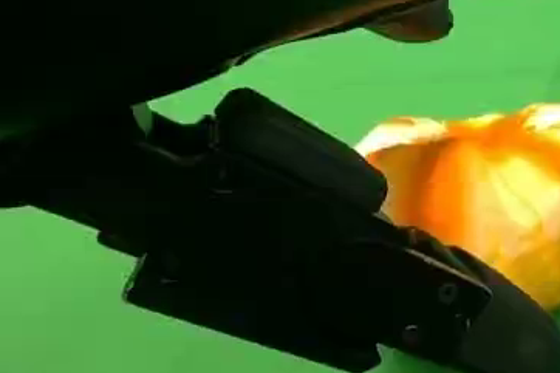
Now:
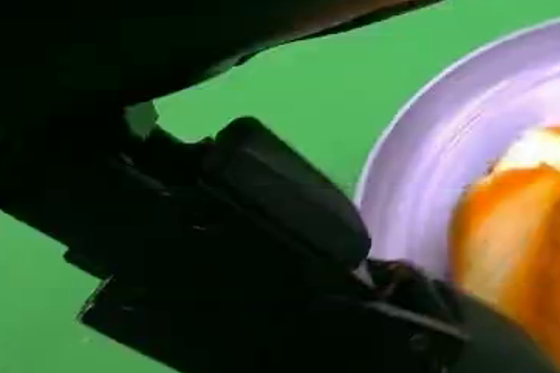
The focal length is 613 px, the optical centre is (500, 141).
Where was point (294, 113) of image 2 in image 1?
[512, 9]
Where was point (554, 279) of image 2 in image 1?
moved
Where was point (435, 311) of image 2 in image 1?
on the gripper
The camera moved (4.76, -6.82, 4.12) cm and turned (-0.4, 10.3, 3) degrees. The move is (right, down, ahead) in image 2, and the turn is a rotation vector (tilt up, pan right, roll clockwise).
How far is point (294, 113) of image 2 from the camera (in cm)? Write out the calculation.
Same point in image 1: (512, 9)
Lens distortion: small
With the camera's turn undone = (512, 9) rotated by (0.4, -10.3, -3) degrees = (394, 5)
Parallax in y = 5 - 113 = -108 px
Pixels from centre = 5 - 141 = -136 px
Depth = (focal length * move down - pixels from centre * move ahead) / parallax = (613 * (-6.82) - (-136) * 4.12) / (-108) = (-4180.66 - (-560.32)) / (-108) = -3620.34 / (-108) = 33.5 cm
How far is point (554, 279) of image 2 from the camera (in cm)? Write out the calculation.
Same point in image 1: it moved, so can't triangulate
Depth by eye: about 15.4 cm
